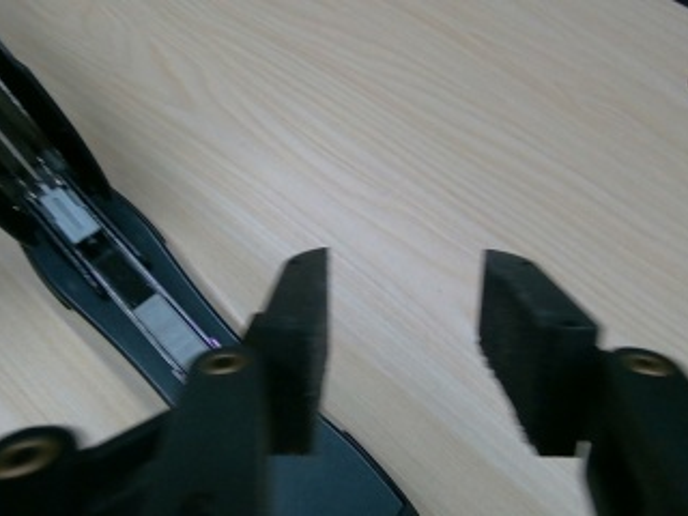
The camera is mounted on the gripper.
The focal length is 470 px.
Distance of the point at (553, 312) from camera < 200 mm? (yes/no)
yes

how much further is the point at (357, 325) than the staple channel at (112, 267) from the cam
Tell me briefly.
It's 39 mm farther away.

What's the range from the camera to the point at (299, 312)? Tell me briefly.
Estimated at 80 mm.

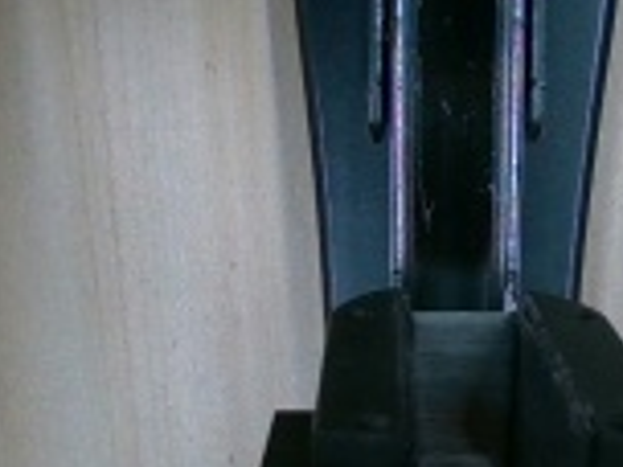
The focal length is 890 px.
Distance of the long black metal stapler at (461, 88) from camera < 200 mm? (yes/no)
yes

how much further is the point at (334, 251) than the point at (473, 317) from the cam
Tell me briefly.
It's 48 mm farther away.

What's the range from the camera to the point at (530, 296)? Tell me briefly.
Estimated at 95 mm.

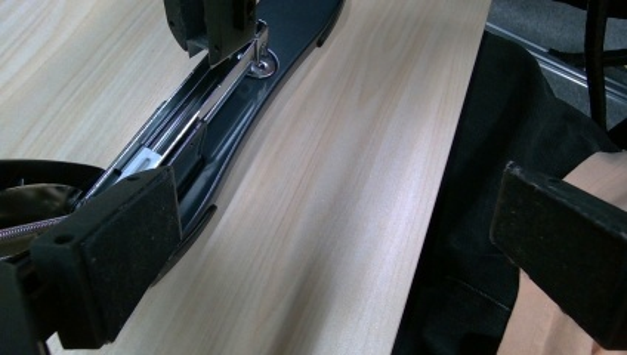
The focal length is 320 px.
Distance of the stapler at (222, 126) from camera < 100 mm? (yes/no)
no

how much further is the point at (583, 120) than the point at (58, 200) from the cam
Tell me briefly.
It's 163 mm farther away.

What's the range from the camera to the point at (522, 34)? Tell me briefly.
Estimated at 1104 mm.

